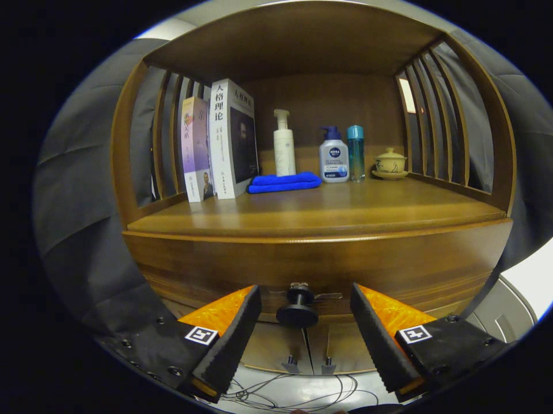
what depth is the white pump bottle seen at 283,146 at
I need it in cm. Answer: 38.6 centimetres.
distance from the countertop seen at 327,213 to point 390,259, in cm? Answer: 8.4 centimetres.
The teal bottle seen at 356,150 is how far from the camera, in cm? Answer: 35.8 centimetres.
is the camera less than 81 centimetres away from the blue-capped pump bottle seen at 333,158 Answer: Yes.
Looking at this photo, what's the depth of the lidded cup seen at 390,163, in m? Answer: 0.354 metres.
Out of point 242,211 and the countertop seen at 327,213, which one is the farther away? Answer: Point 242,211.
